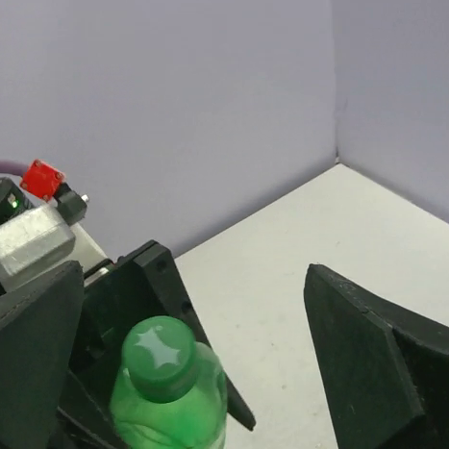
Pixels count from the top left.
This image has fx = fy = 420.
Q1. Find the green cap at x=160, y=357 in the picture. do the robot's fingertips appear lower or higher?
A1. higher

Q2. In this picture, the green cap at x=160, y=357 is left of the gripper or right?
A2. left

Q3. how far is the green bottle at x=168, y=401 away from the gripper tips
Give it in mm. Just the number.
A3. 67

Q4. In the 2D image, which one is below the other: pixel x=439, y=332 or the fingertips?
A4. pixel x=439, y=332

